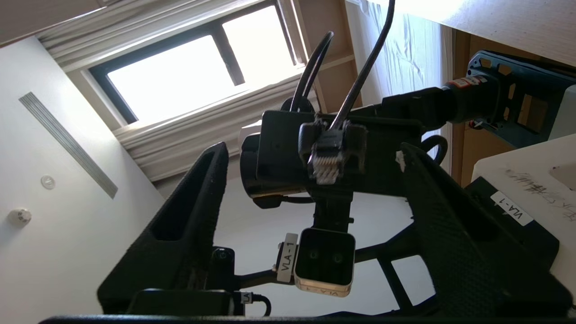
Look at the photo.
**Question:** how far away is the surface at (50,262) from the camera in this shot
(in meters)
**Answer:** 1.586

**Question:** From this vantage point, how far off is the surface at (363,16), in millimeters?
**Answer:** 1873

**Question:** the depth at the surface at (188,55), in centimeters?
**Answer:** 240.6

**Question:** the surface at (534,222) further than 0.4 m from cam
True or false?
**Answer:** False.

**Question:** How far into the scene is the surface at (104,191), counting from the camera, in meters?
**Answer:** 2.156

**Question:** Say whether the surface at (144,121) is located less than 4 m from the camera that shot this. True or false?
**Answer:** True.

